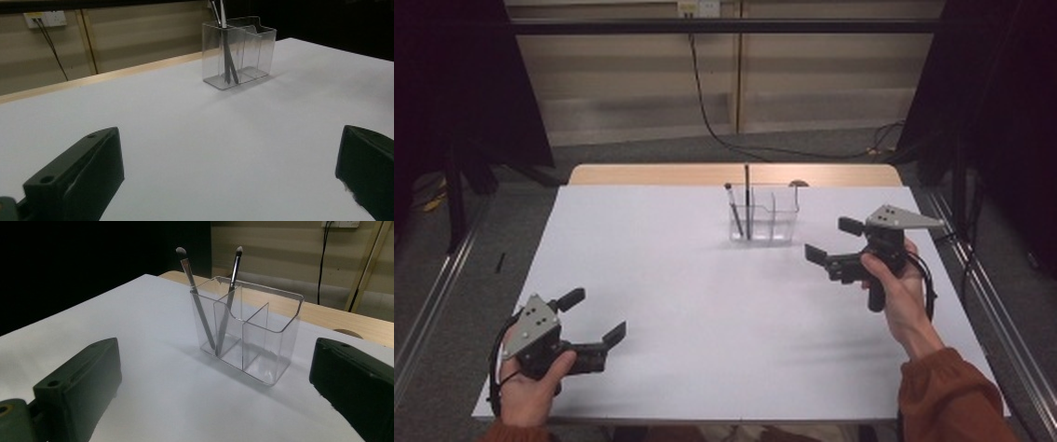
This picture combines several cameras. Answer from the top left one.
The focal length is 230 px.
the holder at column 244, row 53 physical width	13.2 cm.
